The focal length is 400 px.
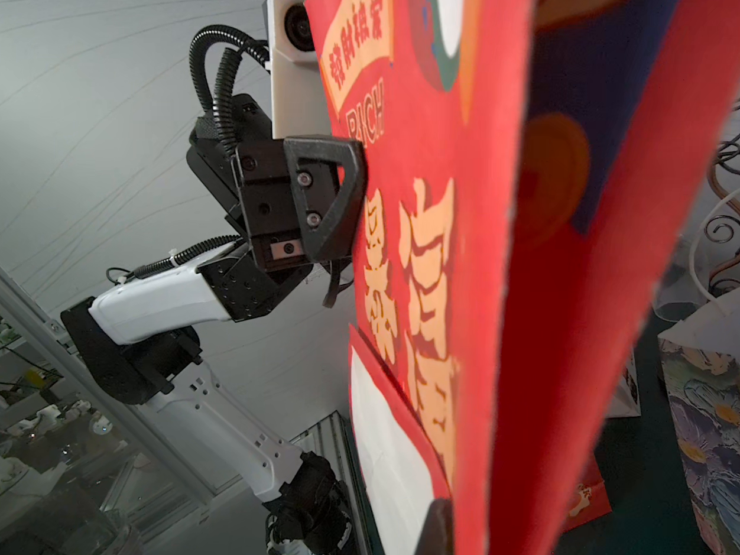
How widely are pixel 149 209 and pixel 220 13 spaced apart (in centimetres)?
32.2

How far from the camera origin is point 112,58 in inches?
28.27

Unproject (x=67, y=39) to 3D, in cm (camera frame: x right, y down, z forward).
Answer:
(-43.0, -32.4, 70.5)

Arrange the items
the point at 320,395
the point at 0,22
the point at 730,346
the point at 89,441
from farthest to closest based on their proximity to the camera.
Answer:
the point at 89,441
the point at 320,395
the point at 0,22
the point at 730,346

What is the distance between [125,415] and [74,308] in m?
0.420

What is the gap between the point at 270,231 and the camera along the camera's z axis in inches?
10.28

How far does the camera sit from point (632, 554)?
386 millimetres

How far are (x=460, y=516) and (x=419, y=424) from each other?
0.195ft

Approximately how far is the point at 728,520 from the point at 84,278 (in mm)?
942

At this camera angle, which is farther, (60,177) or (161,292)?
(60,177)

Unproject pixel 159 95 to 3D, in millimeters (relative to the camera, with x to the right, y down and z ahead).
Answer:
(-324, -271, 737)

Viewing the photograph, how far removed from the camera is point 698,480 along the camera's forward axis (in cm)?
30.1

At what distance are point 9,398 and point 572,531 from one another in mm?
1041

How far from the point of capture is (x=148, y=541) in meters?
0.863

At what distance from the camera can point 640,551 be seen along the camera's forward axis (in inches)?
15.12

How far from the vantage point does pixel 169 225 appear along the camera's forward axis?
30.68 inches

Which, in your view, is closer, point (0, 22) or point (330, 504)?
point (330, 504)

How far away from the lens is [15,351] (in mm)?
893

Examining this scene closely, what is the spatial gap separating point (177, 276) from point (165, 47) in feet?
1.542

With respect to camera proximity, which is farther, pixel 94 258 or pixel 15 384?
pixel 15 384

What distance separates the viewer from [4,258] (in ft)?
2.499

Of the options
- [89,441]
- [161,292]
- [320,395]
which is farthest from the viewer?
[89,441]

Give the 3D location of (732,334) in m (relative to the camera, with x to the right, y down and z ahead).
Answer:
(0.299, 0.043, 0.276)
